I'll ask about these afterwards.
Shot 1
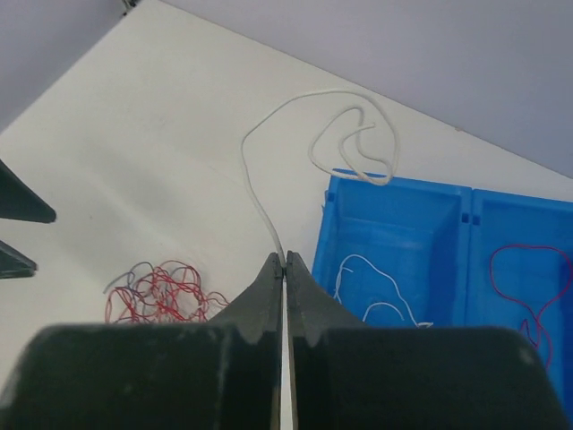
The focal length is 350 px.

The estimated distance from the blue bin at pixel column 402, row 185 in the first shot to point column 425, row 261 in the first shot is 5.0 inches.
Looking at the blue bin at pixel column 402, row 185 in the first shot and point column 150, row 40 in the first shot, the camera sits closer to the blue bin at pixel column 402, row 185 in the first shot.
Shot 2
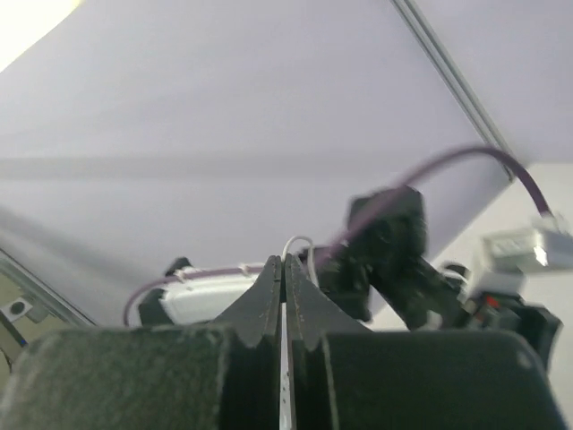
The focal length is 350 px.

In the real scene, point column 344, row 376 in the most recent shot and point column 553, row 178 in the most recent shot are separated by 38.0 inches, point to point.
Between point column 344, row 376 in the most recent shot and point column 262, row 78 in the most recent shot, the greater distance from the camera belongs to point column 262, row 78 in the most recent shot.
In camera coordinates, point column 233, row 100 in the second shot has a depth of 29.8 inches.
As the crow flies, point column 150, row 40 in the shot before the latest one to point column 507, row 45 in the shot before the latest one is 24.5 inches.
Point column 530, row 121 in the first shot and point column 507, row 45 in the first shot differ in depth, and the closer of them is point column 507, row 45 in the first shot.
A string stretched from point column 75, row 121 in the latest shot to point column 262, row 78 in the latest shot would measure 15.6 inches.
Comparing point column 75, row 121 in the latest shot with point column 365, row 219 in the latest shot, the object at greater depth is point column 75, row 121 in the latest shot.
